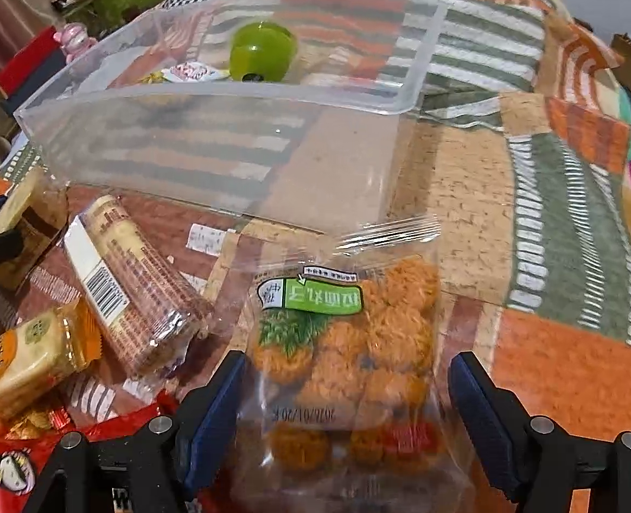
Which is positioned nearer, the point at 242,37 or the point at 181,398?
the point at 181,398

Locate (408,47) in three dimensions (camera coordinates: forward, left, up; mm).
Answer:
(223, -69, 168)

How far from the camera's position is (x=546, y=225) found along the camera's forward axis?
0.434 ft

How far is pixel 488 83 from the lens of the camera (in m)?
0.198

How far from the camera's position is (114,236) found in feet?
0.461

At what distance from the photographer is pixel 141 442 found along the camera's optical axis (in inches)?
2.52

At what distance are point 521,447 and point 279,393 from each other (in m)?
0.073

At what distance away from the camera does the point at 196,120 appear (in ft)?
0.381

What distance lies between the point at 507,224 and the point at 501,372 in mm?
68

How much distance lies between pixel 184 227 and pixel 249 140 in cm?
6.5

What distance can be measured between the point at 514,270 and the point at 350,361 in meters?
0.082

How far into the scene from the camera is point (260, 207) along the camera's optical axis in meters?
0.153

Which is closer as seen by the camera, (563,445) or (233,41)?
(563,445)

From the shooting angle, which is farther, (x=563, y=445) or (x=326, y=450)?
(x=326, y=450)

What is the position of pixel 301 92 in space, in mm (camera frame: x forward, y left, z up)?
(93, 5, 50)

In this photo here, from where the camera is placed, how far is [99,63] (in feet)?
0.632

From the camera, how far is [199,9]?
0.275m

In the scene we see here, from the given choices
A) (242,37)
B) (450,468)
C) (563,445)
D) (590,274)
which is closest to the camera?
(563,445)

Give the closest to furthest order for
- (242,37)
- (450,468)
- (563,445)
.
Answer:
(563,445)
(450,468)
(242,37)

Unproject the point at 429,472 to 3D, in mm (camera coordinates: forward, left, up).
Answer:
(93, -38, -74)

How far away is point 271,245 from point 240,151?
4.3cm

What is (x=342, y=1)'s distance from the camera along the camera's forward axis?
9.02 inches
